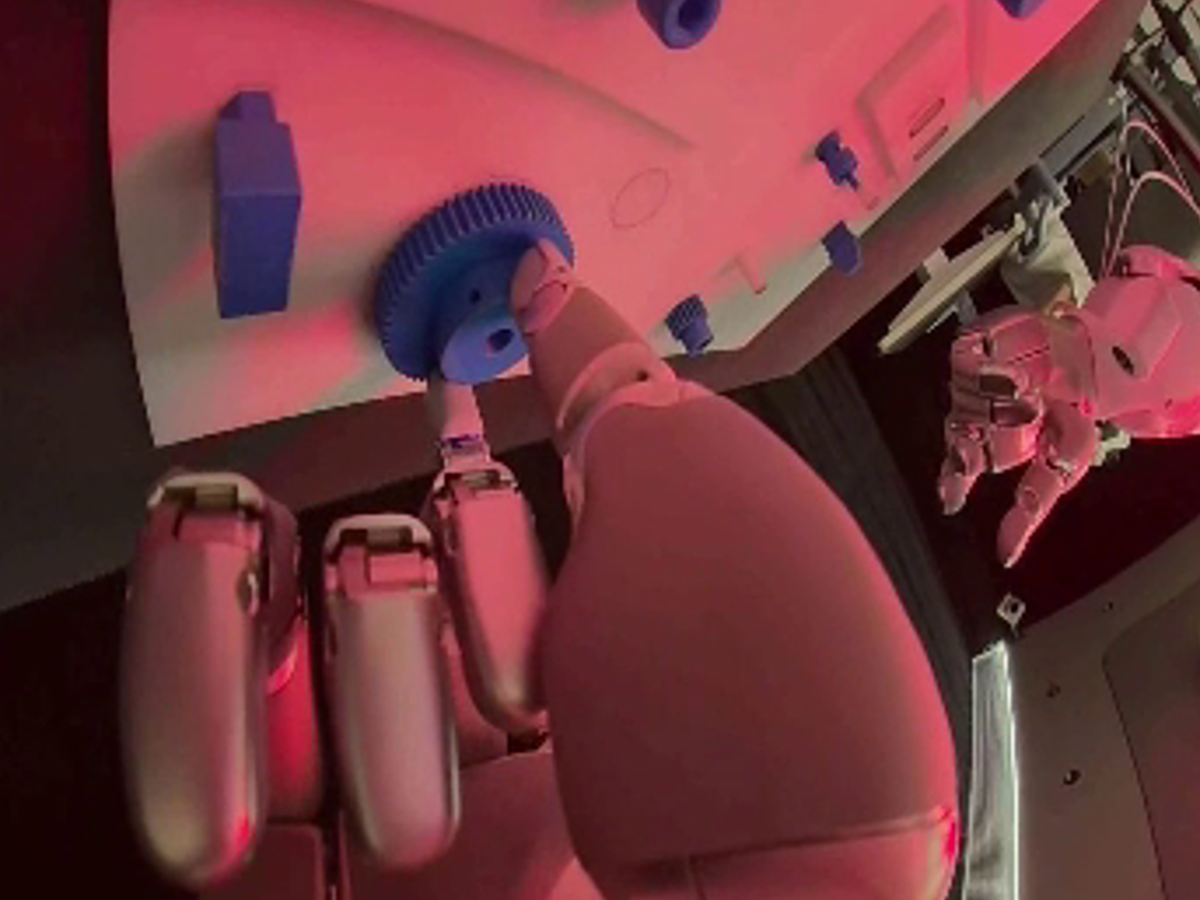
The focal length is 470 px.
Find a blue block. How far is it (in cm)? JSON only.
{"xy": [257, 204], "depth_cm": 5.4}
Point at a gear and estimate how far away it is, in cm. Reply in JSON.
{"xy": [470, 278], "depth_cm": 11.3}
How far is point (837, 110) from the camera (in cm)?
15.2
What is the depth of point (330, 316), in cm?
11.6
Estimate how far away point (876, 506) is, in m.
1.787
